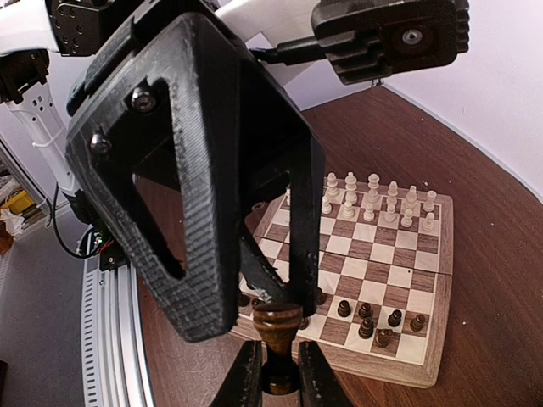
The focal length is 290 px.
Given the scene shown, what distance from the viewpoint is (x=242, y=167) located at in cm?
13.1

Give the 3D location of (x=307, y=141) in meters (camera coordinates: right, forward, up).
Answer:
(0.014, 0.120, 0.025)

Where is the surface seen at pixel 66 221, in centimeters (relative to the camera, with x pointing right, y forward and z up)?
(-53.1, 59.8, -5.2)

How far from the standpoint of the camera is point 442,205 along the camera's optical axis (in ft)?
1.285

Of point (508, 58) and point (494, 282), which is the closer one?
point (494, 282)

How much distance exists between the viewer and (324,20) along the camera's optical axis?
77 millimetres

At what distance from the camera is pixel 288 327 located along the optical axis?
0.278ft

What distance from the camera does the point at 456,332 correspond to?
0.286m

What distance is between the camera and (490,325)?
276mm

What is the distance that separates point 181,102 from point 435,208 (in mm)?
423

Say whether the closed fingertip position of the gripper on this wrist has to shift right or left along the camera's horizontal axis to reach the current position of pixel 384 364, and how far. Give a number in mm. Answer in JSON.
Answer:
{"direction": "right", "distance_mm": 119}

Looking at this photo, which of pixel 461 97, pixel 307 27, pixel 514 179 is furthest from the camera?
pixel 461 97

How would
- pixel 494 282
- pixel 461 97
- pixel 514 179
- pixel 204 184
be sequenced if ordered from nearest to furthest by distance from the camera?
pixel 204 184 → pixel 494 282 → pixel 514 179 → pixel 461 97

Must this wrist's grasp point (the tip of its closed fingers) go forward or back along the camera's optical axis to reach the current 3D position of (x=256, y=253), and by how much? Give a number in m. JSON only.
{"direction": "forward", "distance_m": 0.026}

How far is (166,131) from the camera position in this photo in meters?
0.083

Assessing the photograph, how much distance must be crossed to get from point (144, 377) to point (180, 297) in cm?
37.3

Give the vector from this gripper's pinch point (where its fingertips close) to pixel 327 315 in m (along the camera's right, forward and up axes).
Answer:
(0.061, 0.231, -0.082)

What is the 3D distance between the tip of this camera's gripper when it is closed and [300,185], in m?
0.066

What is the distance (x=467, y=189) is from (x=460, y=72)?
26.6 cm

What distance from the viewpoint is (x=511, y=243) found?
1.116 ft

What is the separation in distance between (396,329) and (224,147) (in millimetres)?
315

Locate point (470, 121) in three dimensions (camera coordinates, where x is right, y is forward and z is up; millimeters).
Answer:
(429, 518, 175)

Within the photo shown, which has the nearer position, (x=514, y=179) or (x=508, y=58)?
(x=508, y=58)

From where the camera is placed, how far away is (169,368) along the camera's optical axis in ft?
1.082

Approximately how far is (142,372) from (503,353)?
0.483m

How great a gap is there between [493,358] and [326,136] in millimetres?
512
